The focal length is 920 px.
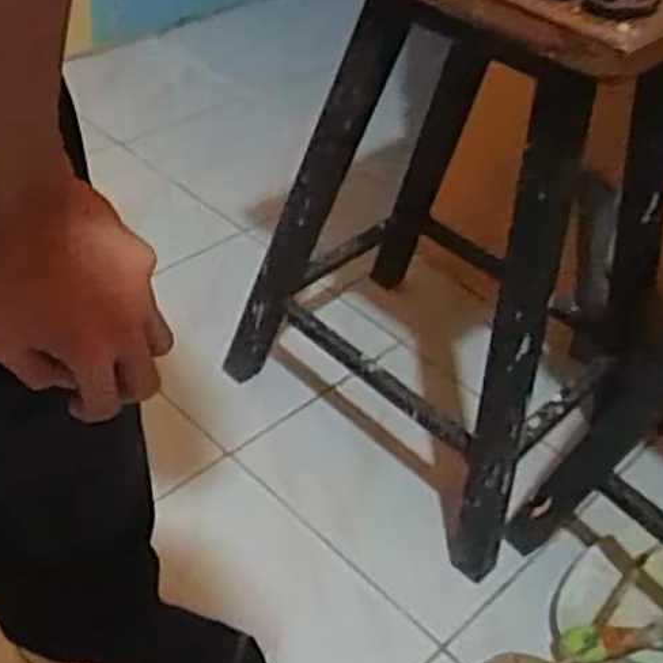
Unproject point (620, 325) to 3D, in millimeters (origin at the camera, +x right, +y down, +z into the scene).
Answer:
(309, -7, 1025)

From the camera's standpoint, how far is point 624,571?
3.124 feet

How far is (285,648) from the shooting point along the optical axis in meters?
0.88

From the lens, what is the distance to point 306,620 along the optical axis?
35.86 inches

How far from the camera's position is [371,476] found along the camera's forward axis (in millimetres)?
1047

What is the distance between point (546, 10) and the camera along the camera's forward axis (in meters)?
0.66

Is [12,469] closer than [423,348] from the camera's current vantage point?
Yes

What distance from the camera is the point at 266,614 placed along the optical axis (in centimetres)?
91.2

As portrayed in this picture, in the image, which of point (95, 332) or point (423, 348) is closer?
point (95, 332)

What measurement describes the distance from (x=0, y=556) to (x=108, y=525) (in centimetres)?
8.5

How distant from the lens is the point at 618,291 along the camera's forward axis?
1.01 metres

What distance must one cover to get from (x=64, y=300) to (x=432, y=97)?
2.306ft

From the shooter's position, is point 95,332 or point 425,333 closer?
point 95,332

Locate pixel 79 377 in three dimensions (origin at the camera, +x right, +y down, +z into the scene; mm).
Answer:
(-130, 24, 464)

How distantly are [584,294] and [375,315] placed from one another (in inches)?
10.71

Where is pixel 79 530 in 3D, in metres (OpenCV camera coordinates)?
(-0.193, 0.152, 0.691)

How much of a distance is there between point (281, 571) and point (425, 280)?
1.473ft

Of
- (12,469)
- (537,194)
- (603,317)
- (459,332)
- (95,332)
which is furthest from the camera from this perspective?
(459,332)

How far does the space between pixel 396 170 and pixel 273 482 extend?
0.40 metres

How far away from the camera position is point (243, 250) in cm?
136.5

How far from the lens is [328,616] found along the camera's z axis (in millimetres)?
915

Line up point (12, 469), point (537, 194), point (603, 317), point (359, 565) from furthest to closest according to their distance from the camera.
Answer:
point (603, 317) → point (359, 565) → point (537, 194) → point (12, 469)

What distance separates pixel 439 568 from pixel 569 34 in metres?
0.55
